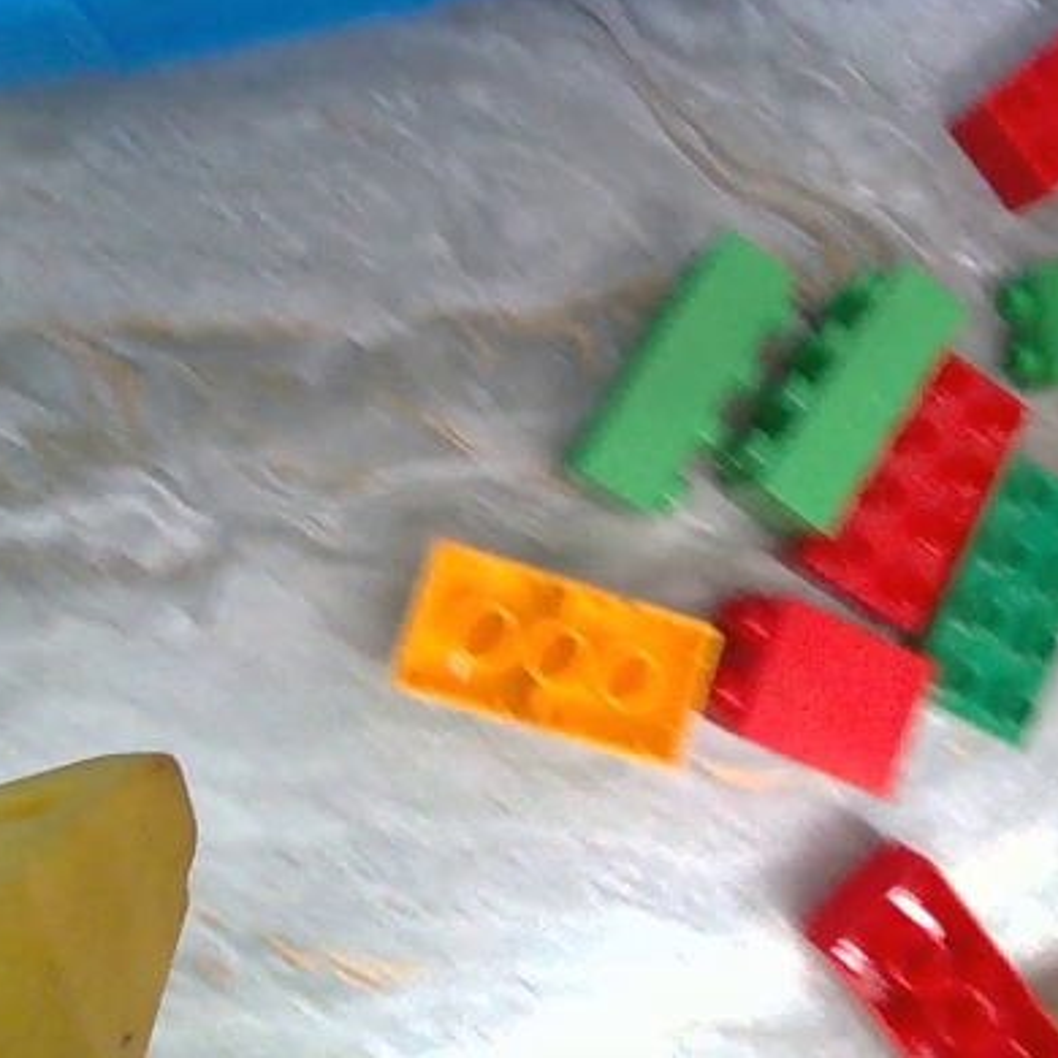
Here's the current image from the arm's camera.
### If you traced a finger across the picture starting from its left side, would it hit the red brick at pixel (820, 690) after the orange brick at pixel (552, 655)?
yes

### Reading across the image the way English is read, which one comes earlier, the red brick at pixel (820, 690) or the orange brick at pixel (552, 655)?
the orange brick

